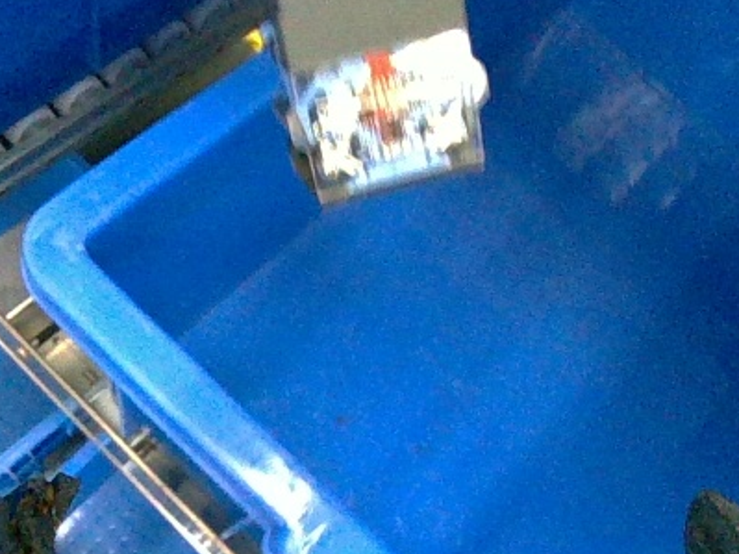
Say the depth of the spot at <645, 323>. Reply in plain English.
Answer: Estimated at 46.6 cm.
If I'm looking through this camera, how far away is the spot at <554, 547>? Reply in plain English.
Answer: The spot at <554, 547> sits about 37.6 cm away.
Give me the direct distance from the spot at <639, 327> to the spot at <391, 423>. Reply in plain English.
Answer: ~17.8 cm
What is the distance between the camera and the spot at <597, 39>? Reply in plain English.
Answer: That's 55.7 cm.
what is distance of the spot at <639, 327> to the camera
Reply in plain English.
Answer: I'd estimate 46.3 cm.
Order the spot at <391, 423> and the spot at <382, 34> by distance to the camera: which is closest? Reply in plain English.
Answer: the spot at <382, 34>
